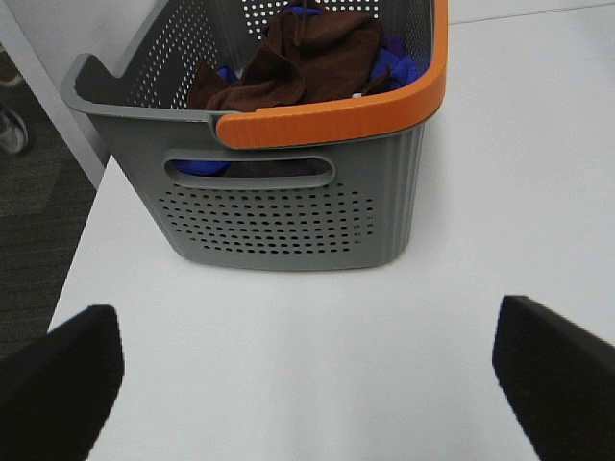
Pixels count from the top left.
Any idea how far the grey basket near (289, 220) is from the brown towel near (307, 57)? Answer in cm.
~25.1 cm

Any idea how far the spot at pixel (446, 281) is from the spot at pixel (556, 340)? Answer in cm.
~32.6 cm

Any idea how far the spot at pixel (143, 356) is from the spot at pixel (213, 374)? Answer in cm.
~6.5 cm

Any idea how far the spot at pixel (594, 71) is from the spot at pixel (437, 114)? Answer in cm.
~20.4 cm

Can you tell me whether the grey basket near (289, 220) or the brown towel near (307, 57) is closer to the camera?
The grey basket is in front.

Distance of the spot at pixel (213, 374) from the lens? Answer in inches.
I'd estimate 15.0 in.

